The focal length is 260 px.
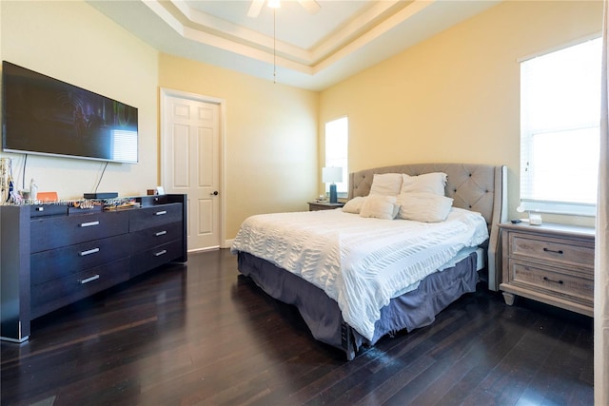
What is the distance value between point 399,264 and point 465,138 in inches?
79.9

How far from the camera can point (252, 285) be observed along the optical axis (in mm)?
2680

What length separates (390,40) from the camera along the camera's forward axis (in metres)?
3.26

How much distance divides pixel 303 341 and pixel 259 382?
1.40 feet

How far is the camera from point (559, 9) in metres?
2.21

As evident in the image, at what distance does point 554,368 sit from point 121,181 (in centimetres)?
417

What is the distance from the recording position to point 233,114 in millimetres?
4188

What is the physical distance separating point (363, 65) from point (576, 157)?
2.83m

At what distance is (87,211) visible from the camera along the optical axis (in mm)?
2203

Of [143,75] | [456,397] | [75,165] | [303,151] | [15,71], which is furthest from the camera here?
[303,151]

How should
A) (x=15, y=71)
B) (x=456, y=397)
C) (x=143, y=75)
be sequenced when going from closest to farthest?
(x=456, y=397)
(x=15, y=71)
(x=143, y=75)

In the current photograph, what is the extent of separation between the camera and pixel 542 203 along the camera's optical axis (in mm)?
2354

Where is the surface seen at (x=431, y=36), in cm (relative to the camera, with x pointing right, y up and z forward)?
(156, 204, 316)

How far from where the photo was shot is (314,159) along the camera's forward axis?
16.8 feet

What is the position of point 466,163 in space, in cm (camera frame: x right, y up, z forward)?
(181, 45, 288)

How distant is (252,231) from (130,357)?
1304 millimetres

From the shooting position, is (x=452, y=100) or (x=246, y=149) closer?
(x=452, y=100)

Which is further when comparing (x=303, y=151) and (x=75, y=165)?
(x=303, y=151)

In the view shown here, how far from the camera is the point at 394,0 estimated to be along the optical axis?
280 cm

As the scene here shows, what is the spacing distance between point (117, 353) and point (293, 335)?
3.57 ft

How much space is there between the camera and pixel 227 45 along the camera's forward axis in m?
3.56

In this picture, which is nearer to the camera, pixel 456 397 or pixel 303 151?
pixel 456 397

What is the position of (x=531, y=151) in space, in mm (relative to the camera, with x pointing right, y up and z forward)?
(2131, 482, 2422)
